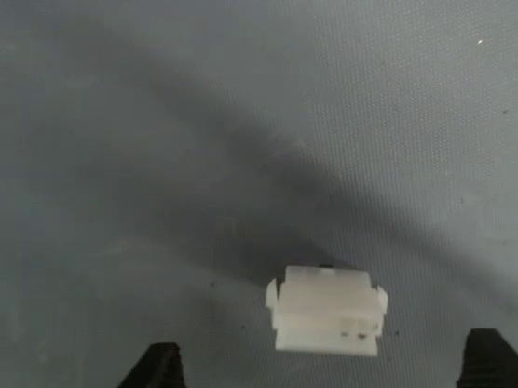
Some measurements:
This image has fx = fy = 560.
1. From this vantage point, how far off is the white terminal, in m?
Around 0.129 meters.
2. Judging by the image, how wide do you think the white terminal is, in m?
Around 0.030 meters.
